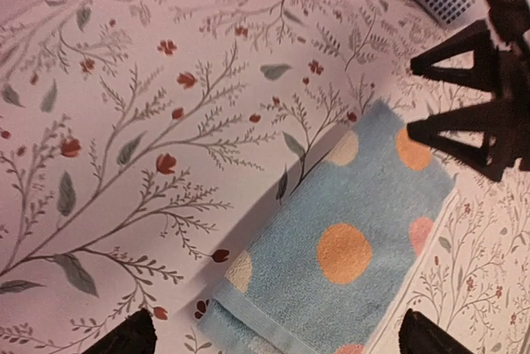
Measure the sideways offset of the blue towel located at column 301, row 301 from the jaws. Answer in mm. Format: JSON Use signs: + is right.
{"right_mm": 16}
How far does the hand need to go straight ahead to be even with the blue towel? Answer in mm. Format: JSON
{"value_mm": 73}
